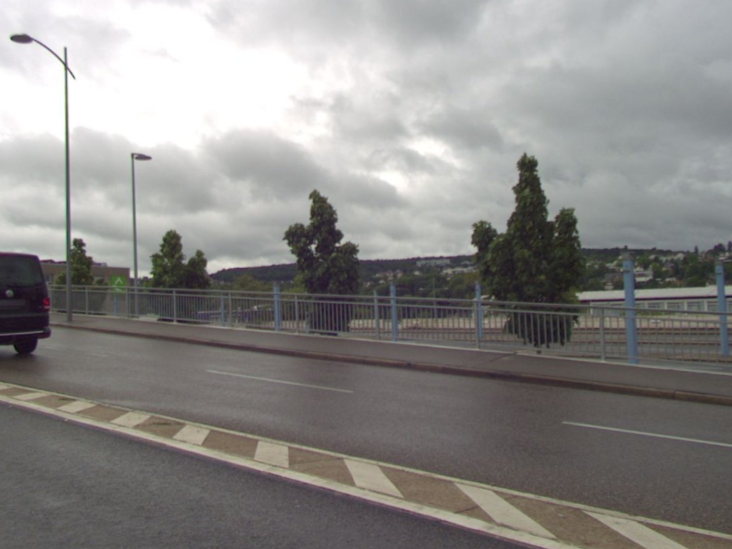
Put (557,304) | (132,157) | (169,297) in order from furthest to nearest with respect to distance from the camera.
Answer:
(132,157), (169,297), (557,304)

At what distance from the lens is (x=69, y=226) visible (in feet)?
67.0

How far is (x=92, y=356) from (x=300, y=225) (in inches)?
276

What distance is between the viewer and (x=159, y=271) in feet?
69.4

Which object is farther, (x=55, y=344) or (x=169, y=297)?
(x=169, y=297)

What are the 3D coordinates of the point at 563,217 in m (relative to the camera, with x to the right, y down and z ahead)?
(4.08, -1.17, 14.51)

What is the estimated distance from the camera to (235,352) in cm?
1444

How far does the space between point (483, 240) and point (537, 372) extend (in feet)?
14.1

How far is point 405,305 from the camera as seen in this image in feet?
49.8

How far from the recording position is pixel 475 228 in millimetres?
15481

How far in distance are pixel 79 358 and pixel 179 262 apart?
938 centimetres

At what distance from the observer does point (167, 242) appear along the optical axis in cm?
2181

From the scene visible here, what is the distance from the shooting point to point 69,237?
20450mm

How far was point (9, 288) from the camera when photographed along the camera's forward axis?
10716mm

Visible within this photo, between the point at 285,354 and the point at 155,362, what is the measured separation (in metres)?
2.94

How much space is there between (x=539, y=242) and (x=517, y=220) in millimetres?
647

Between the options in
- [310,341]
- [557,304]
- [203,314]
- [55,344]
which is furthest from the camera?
[203,314]

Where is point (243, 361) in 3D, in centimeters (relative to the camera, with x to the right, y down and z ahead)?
(-235, 161, 1270)

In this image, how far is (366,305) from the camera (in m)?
15.7

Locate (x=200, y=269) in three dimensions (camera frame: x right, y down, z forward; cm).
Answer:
(-548, -18, 2179)

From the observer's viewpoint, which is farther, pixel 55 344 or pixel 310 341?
pixel 310 341

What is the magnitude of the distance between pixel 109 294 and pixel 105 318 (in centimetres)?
91

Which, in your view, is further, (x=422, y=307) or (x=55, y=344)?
(x=422, y=307)
